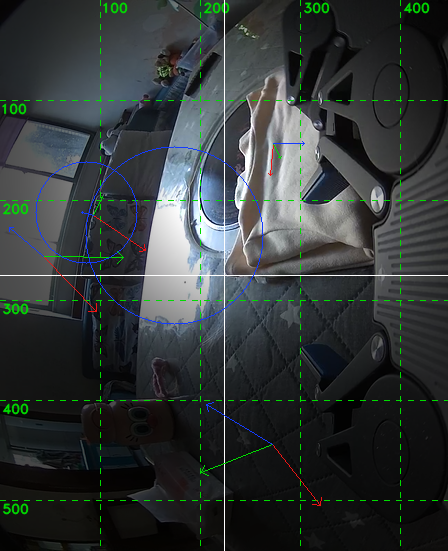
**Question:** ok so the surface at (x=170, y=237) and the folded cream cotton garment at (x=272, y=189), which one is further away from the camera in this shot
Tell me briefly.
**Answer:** The surface at (x=170, y=237) is more distant.

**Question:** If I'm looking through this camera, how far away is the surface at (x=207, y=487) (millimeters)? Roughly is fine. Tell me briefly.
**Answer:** Roughly 233 millimetres.

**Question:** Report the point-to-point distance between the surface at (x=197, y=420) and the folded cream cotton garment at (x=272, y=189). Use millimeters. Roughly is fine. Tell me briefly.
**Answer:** 317 millimetres

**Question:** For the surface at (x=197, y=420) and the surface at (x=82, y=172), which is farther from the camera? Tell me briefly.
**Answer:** Probably the surface at (x=82, y=172).

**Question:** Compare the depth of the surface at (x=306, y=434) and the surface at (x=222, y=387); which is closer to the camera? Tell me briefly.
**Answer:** Looks like the surface at (x=306, y=434).

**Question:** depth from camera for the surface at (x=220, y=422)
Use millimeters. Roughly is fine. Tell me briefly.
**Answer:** Depth: 276 millimetres.

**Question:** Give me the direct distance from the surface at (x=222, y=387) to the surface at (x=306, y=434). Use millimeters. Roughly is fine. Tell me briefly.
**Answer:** They're about 128 millimetres apart.

